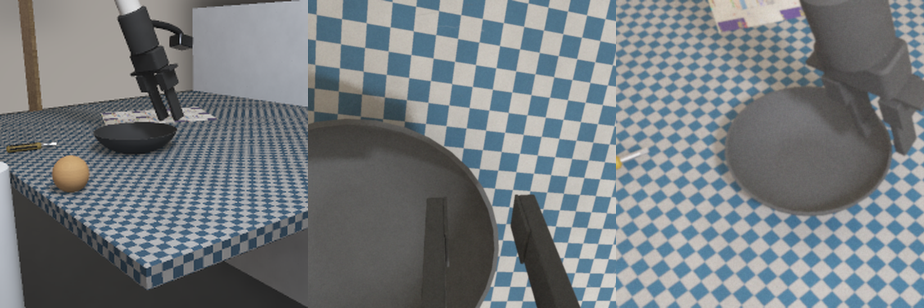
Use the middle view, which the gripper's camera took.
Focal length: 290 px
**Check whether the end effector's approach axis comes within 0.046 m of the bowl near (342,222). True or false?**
false

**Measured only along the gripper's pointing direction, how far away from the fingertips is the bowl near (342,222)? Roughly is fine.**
I'd say 4 cm.

